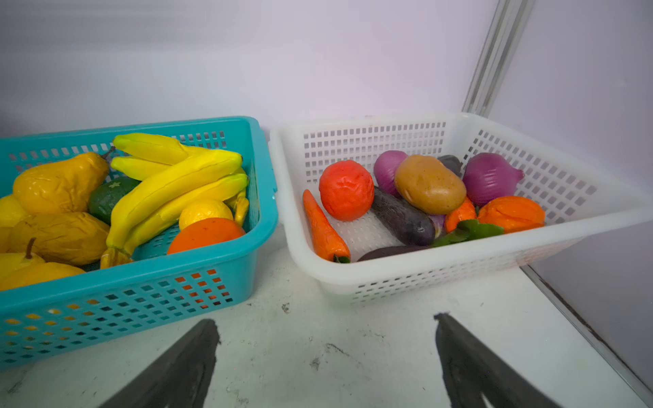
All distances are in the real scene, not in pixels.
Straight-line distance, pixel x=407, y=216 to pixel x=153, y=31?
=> 0.400m
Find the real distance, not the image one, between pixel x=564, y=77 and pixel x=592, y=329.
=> 0.283m
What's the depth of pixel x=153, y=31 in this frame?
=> 0.305m
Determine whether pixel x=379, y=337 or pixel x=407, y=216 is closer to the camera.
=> pixel x=379, y=337
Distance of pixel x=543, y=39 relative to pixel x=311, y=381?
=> 0.466m
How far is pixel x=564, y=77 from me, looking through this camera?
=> 0.282m
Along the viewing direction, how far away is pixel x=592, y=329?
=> 0.266m
